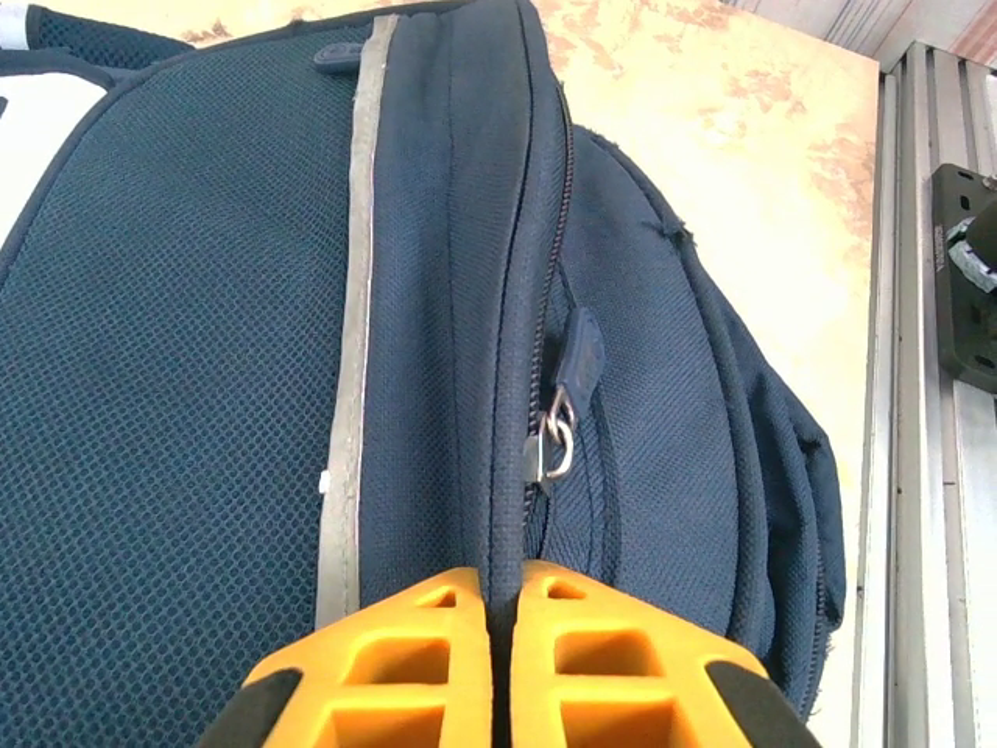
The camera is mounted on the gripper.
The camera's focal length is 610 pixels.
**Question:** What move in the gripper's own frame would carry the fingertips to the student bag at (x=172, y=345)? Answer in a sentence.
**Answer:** The TCP reaches the student bag at (x=172, y=345) after a tool-frame translation of 0.078 m left, 0.014 m up and 0.062 m forward.

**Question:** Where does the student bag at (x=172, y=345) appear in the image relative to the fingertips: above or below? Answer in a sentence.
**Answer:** In the image, the student bag at (x=172, y=345) is above the fingertips.

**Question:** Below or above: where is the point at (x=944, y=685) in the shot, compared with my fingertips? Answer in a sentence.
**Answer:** In the shot, the point at (x=944, y=685) is below the fingertips.

